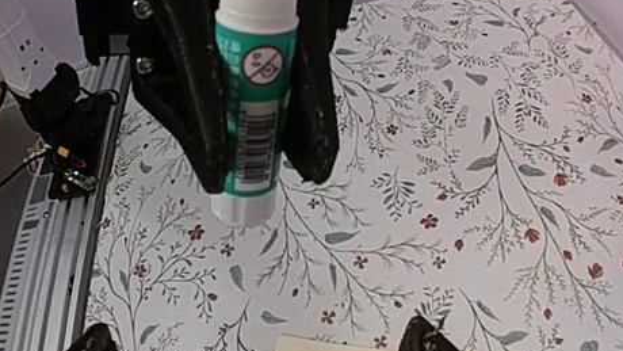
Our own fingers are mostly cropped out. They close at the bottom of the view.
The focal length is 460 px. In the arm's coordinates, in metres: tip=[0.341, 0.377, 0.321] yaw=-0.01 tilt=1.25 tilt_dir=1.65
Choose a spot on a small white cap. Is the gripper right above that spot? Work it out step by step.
Small white cap: pixel (239, 212)
Where the gripper would land: below the image
Gap right in the image ≈ -0.004 m
Gap up in the image ≈ 0.039 m
Image right, in the arm's axes = (cos(yaw), sin(yaw)) = (cos(-0.01), sin(-0.01)) = (1.000, -0.010)
Image up, in the arm's axes = (-sin(yaw), cos(yaw)) = (0.010, 1.000)
Move = gap right * image right + gap up * image up = -0.004 * (1.000, -0.010) + 0.039 * (0.010, 1.000) = (-0.004, 0.039) m
Goal = tip + move = (0.341, 0.377) + (-0.004, 0.039) = (0.337, 0.416) m
Distance to move = sqrt((-0.004)^2 + 0.039^2) = 0.039 m
Lined up (within 0.02 m)? 0.039 >= 0.02, so no
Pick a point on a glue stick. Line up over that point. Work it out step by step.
Glue stick: pixel (256, 15)
Where the gripper would land: below the image
Gap right in the image ≈ 0.015 m
Gap up in the image ≈ 0.052 m
Image right, in the arm's axes = (cos(yaw), sin(yaw)) = (cos(-0.01), sin(-0.01)) = (1.000, -0.010)
Image up, in the arm's axes = (-sin(yaw), cos(yaw)) = (0.010, 1.000)
Move = gap right * image right + gap up * image up = 0.015 * (1.000, -0.010) + 0.052 * (0.010, 1.000) = (0.016, 0.052) m
Goal = tip + move = (0.341, 0.377) + (0.016, 0.052) = (0.357, 0.429) m
Distance to move = sqrt(0.016^2 + 0.052^2) = 0.054 m
Lined up before the move (within 0.02 m)? 0.054 >= 0.02, so no
